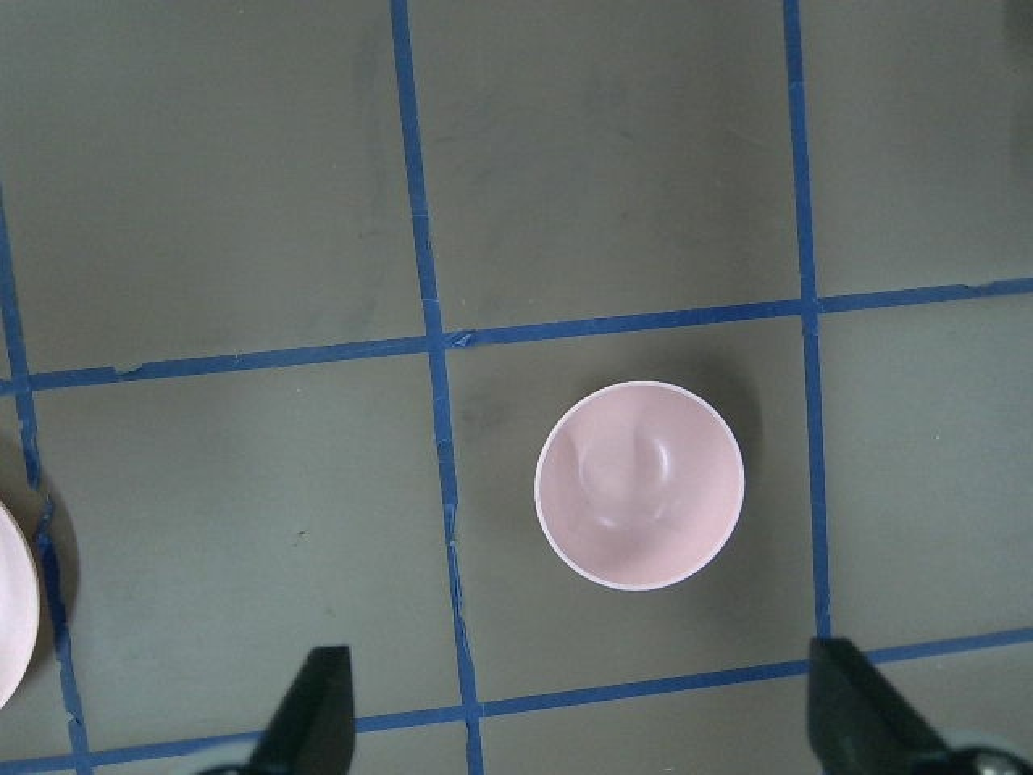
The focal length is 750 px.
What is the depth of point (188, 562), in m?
0.454
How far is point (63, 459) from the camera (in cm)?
44.1
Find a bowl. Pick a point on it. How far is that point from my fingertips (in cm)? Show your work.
Where the fingertips would meet: at (575, 660), depth ≈ 16.0 cm
Bowl: at (639, 477), depth ≈ 46.8 cm
Ahead = object depth − fingertip depth = 46.8 − 16.0 = 30.8 cm
Right of the fingertips ≈ 6.3 cm
Down from the fingertips ≈ -0.4 cm
Total distance = √(ahead² + right² + down²) = √(30.8² + 6.3² + (-0.4)²) = 31.4 cm
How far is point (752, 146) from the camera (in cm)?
45.4
